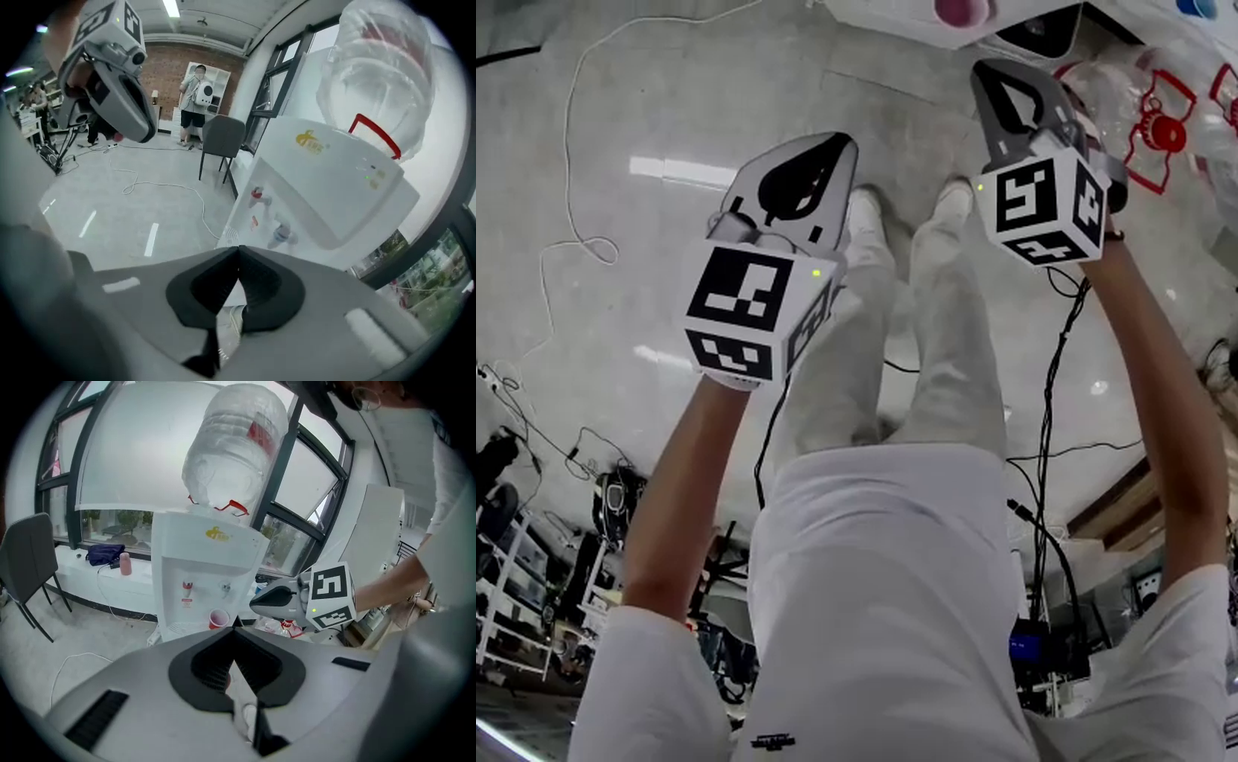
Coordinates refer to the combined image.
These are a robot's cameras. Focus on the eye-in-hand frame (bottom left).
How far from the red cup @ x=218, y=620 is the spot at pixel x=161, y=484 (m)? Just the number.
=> 0.951
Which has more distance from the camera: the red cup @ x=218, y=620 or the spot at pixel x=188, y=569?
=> red cup @ x=218, y=620
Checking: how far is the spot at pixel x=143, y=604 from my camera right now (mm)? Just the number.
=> 644
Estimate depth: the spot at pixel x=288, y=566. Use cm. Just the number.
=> 139.5
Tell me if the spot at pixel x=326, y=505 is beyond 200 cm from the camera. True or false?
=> False.
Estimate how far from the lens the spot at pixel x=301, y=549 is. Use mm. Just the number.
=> 1298
